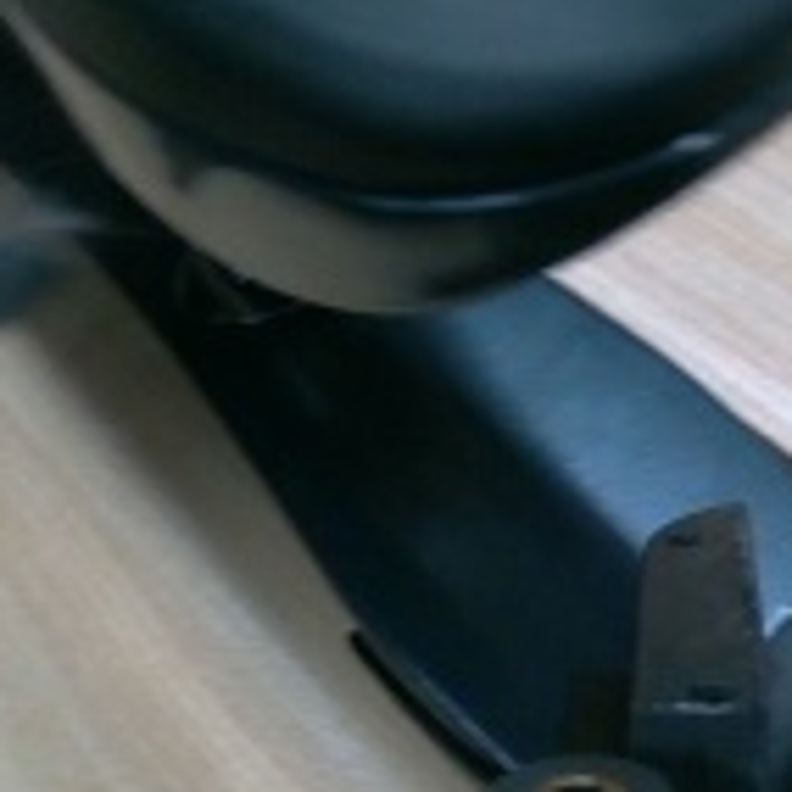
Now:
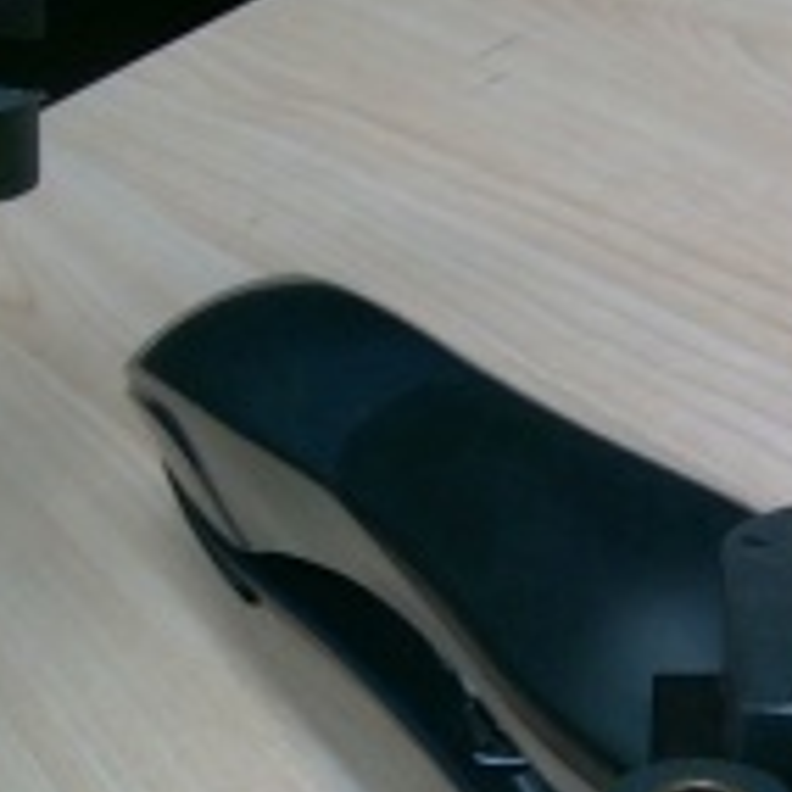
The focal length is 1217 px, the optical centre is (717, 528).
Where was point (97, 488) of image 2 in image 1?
out of view
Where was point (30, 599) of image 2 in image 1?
out of view
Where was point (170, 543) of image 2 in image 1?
out of view
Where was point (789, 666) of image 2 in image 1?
on the gripper
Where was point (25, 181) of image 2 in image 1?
out of view
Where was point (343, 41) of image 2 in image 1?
out of view
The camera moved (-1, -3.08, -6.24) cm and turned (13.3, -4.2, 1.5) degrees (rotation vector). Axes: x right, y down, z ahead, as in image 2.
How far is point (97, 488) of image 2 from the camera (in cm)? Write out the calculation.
Match in image 1: out of view, so can't triangulate
Depth ≈ 31.9 cm
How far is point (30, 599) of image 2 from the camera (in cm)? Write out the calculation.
Match in image 1: out of view, so can't triangulate
Depth ≈ 29.5 cm
